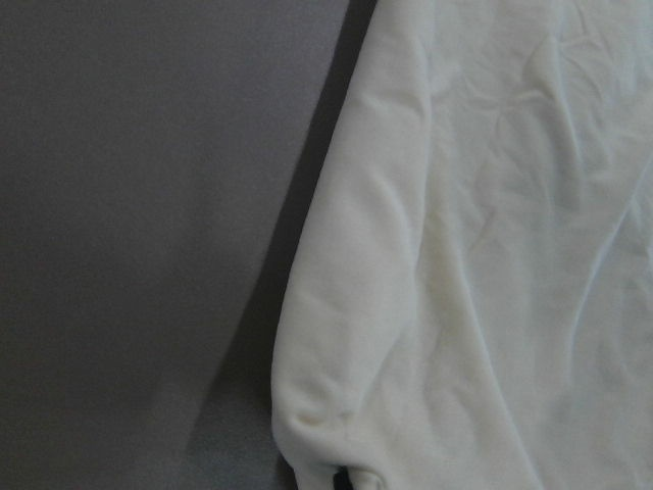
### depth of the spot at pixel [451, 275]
It's 0.183 meters away.

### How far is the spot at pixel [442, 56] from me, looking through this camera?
The camera is 0.180 meters from the spot at pixel [442, 56].

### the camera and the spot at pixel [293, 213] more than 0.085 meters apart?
yes

